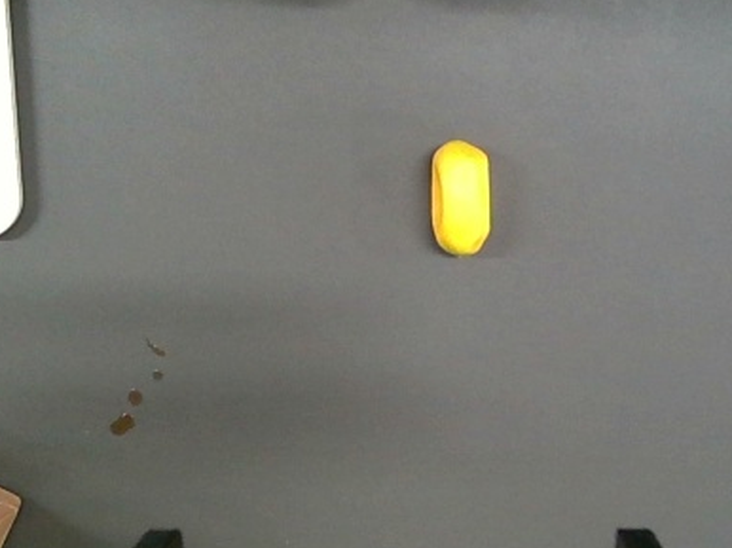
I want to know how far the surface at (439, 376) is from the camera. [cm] 58.5
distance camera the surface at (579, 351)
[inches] 22.6
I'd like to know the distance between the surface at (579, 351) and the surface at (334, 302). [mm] 199
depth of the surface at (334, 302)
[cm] 57.9
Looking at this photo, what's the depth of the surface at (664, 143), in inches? 21.0
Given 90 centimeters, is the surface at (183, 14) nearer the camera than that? Yes
